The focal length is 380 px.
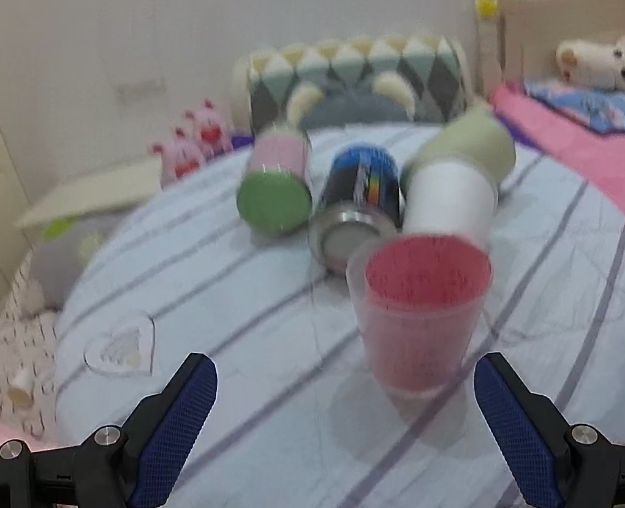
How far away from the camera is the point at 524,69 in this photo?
41.84 inches

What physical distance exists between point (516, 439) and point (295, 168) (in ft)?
0.92

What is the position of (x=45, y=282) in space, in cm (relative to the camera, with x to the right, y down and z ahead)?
(-87.1, 9.1, 99.9)

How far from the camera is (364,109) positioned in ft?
3.10

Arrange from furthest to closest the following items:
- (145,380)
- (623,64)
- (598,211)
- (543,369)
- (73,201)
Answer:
(73,201) > (623,64) > (598,211) > (145,380) > (543,369)

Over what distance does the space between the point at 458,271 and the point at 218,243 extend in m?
0.23

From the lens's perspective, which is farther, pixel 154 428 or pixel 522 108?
pixel 522 108

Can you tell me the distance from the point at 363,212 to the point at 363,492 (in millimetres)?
167

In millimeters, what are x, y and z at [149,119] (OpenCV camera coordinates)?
(-661, -536, 1352)

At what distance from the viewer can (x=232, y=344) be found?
23.6 centimetres

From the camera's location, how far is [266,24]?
110.8cm

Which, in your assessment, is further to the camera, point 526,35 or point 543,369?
point 526,35

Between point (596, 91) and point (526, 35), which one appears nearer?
point (596, 91)

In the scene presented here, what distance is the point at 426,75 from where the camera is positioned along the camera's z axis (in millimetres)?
1000

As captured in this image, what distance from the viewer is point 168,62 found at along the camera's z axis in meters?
1.21

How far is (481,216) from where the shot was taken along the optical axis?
23.3cm

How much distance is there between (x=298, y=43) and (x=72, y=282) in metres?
1.06

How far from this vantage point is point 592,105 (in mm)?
787

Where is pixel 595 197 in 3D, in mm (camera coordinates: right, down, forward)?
(281, -57, 298)

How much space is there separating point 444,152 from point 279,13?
1.10 m

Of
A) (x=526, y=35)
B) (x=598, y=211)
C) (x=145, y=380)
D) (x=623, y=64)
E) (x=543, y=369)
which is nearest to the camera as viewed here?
(x=543, y=369)

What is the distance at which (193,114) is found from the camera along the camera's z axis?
94.3 centimetres

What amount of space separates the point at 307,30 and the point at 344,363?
3.992 ft
